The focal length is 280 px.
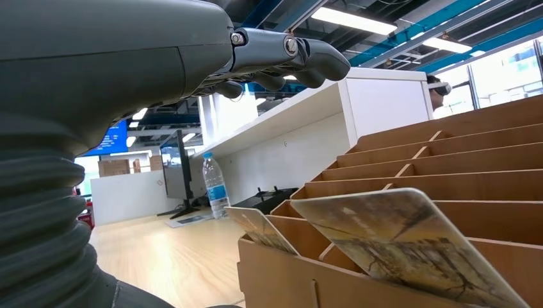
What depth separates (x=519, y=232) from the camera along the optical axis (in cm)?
11.1

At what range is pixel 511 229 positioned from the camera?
4.44 inches

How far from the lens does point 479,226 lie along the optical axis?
122 mm

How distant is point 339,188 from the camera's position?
229 millimetres
